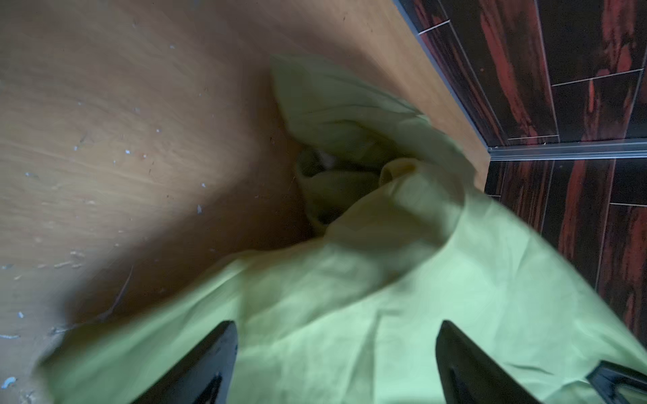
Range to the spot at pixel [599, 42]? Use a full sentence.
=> The camera's distance to the spot at pixel [599, 42] comes out to 34.9 cm.
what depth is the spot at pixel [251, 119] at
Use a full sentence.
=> The range from the camera to the spot at pixel [251, 119] is 22.8 cm.
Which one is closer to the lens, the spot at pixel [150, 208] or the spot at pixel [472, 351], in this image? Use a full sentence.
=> In this photo, of the spot at pixel [150, 208] and the spot at pixel [472, 351], the one closer to the camera is the spot at pixel [472, 351].
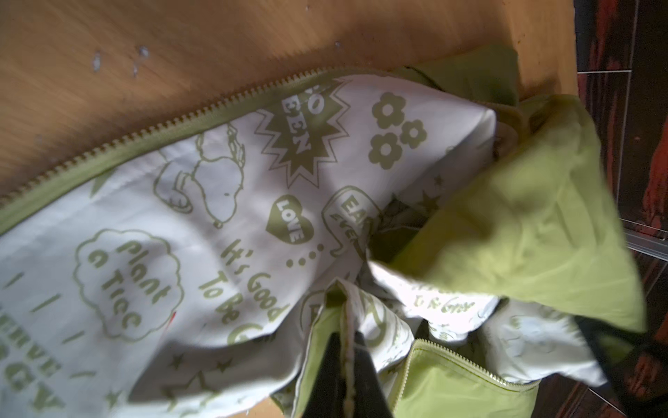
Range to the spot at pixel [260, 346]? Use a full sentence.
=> The camera's distance to the spot at pixel [260, 346] comes out to 13.1 cm.
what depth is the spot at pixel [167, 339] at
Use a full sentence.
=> The range from the camera to the spot at pixel [167, 339] is 11.2 cm.
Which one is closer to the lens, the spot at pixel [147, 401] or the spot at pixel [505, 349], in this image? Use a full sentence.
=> In this photo, of the spot at pixel [147, 401] and the spot at pixel [505, 349], the one closer to the camera is the spot at pixel [147, 401].
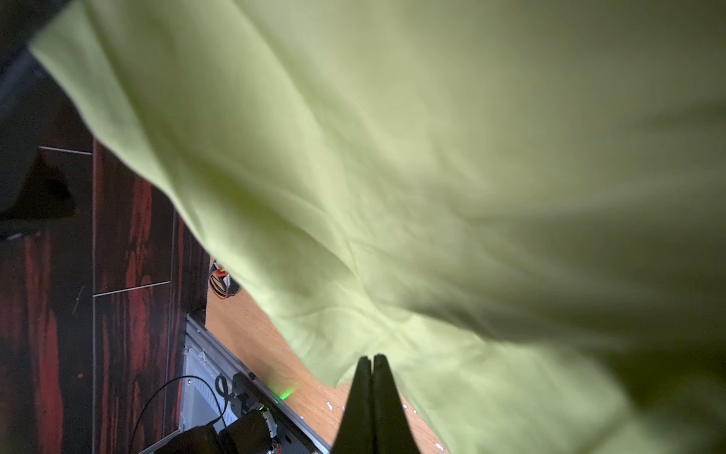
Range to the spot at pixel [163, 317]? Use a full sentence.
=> The camera's distance to the spot at pixel [163, 317] comes out to 53.8 cm.
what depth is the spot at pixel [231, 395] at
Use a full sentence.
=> The range from the camera to the spot at pixel [231, 395] is 45.1 cm.
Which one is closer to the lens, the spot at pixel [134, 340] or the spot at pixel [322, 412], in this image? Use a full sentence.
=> In this photo, of the spot at pixel [134, 340] and the spot at pixel [322, 412], the one closer to the camera is the spot at pixel [322, 412].
